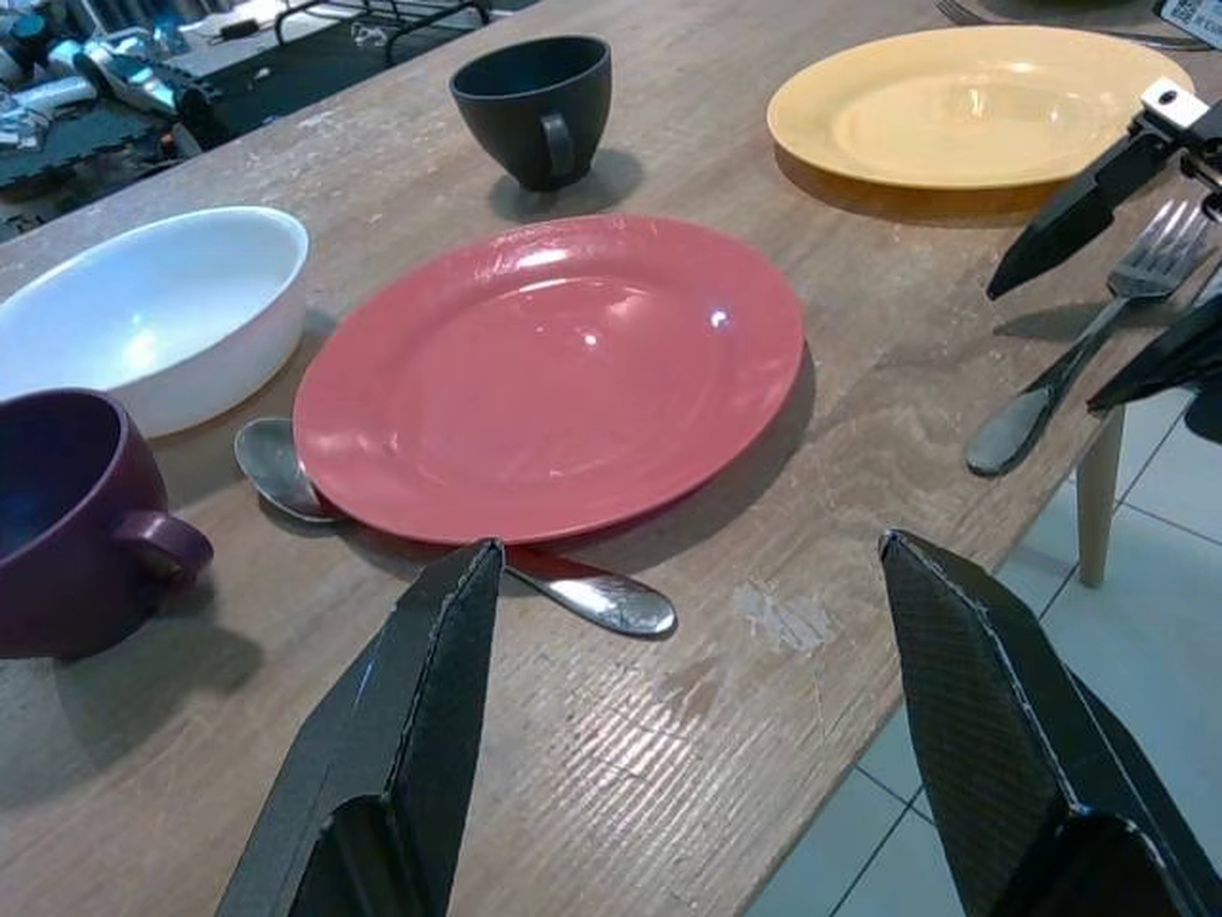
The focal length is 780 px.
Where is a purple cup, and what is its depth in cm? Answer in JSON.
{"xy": [96, 549], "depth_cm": 24.2}
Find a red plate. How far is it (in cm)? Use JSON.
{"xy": [541, 386], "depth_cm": 32.9}
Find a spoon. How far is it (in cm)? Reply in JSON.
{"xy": [613, 600], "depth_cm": 24.9}
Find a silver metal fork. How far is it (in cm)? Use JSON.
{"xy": [1169, 249], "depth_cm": 32.1}
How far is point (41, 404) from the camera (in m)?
0.282
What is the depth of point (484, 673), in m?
0.097
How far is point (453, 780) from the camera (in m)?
0.082
